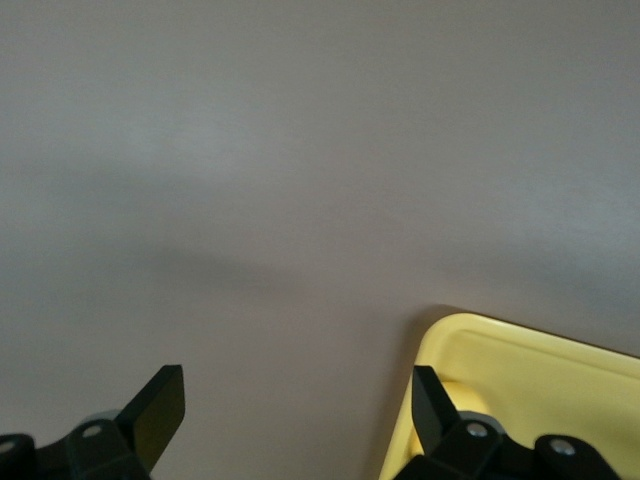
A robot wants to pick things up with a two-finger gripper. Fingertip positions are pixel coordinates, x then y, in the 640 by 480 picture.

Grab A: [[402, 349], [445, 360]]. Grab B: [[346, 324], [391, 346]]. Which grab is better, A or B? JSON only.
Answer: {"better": "A", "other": "misses"}

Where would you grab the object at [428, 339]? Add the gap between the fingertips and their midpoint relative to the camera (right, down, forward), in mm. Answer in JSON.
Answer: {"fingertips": [[412, 329], [448, 343]], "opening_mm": 35, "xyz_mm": [99, 85, 356]}

